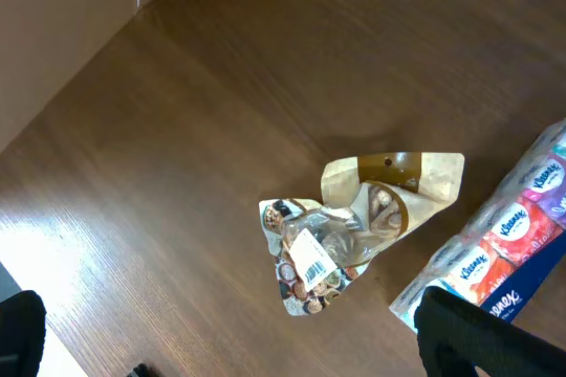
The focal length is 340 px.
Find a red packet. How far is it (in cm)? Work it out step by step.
Pixel: (523, 230)
Endpoints: (500, 254), (542, 212)
Span in pixels = sqrt((542 - 500)**2 + (254 - 212)**2) = 59 px
Real span ~ 5.5 cm
Distance from the camera = focal length * real span / span in pixels = 340 * 5.5 / 59 = 31.7 cm
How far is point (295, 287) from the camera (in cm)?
33.3
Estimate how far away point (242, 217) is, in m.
0.414
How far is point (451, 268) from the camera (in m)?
0.319
